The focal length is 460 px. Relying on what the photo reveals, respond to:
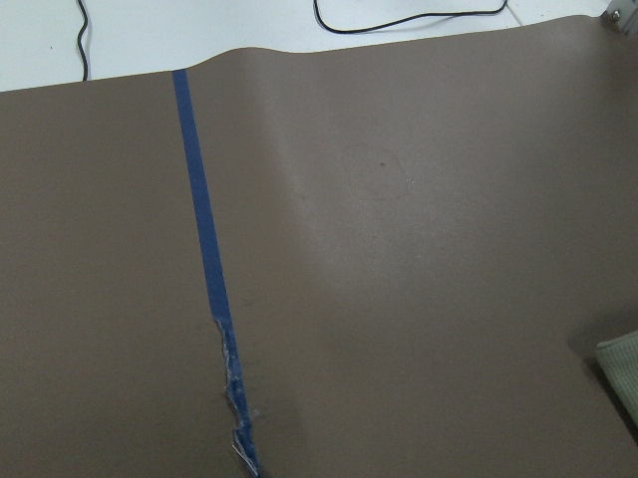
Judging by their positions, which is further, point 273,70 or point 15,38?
point 15,38

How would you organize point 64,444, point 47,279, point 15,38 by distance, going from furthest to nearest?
point 15,38 → point 47,279 → point 64,444

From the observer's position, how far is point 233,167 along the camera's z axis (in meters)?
0.301

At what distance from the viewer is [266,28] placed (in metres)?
0.535

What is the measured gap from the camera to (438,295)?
26.6 centimetres

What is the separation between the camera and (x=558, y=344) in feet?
0.838

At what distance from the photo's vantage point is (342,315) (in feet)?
0.840

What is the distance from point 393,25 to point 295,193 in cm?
36.2

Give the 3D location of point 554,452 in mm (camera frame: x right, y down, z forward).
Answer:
(116, 104, 228)

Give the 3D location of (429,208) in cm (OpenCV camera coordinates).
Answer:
(7.0, -2.1, 29.5)

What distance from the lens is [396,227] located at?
11.28 inches

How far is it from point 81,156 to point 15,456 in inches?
6.96

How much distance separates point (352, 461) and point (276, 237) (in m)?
0.128

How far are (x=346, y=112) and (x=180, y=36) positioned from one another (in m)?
0.288

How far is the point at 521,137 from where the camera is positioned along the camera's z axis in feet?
1.083

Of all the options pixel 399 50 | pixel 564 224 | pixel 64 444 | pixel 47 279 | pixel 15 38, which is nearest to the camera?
pixel 64 444

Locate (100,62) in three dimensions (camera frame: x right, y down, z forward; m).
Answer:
(-0.231, -0.189, 0.487)

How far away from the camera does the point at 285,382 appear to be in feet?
0.775

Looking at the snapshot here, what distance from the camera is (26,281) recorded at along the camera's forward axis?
25.4cm

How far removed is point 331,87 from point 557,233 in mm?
186

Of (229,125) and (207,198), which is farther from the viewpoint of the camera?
(229,125)

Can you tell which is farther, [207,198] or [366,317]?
[207,198]

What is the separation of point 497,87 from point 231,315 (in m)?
0.264
